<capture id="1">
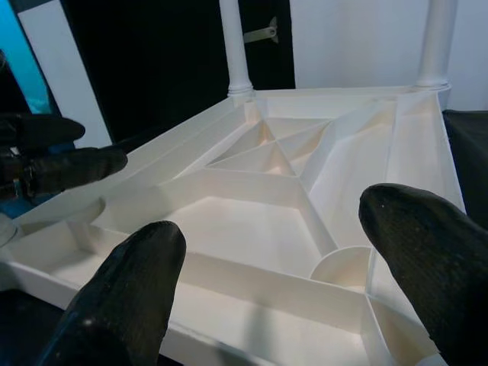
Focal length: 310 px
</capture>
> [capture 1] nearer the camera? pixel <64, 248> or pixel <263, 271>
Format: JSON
{"answer": "pixel <263, 271>"}
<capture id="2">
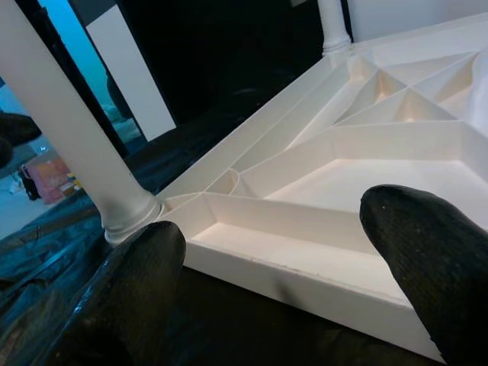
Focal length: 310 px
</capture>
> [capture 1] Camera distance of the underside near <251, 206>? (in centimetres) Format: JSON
{"answer_cm": 27.6}
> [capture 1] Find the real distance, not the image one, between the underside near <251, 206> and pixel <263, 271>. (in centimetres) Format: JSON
{"answer_cm": 11.4}
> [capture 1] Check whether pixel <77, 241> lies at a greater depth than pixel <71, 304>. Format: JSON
{"answer": true}
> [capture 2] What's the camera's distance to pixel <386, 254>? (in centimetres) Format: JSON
{"answer_cm": 8.8}
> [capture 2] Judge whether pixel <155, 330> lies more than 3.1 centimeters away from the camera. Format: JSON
{"answer": true}
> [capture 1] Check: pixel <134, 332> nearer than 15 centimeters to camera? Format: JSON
{"answer": true}
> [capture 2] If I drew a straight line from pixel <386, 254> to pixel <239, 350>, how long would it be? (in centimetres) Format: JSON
{"answer_cm": 12.1}
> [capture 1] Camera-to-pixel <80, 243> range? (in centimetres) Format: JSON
{"answer_cm": 24.0}
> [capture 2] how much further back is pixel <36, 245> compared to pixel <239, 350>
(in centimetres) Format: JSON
{"answer_cm": 23.2}
